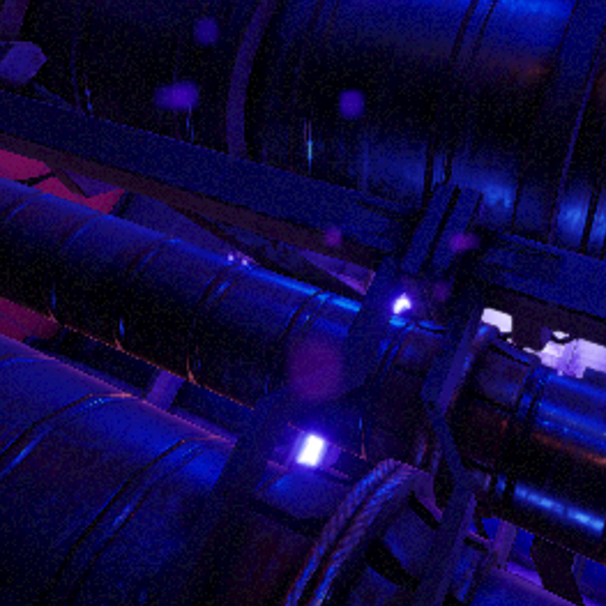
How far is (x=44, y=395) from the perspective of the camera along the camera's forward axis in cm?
319

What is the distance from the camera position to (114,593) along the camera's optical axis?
2.54 m

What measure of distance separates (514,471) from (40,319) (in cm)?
992

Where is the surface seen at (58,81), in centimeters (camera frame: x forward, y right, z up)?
(414, -140, 128)

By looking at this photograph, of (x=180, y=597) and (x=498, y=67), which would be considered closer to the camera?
(x=180, y=597)

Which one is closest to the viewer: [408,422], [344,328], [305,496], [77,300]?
[305,496]

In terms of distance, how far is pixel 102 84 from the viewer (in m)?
3.97

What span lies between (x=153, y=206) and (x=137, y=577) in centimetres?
1016

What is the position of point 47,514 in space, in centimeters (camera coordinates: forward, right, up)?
(272, -86, -69)

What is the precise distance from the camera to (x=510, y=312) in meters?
2.42

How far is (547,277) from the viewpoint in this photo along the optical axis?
226 cm

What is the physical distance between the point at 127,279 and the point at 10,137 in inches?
39.9

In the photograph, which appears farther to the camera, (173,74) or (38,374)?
(173,74)

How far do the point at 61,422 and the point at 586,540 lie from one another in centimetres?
211

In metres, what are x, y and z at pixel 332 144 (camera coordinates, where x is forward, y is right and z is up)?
(3.39, 0.14, 0.76)

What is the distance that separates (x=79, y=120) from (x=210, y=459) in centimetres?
148

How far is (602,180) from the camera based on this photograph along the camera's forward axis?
2.84 metres

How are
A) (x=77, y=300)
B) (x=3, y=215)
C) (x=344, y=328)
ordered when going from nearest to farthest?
(x=344, y=328) < (x=77, y=300) < (x=3, y=215)

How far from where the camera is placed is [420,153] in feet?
10.4

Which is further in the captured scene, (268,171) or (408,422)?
(408,422)

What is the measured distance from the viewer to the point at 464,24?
303cm

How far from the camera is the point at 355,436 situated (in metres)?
3.45

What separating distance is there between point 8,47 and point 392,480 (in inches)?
103
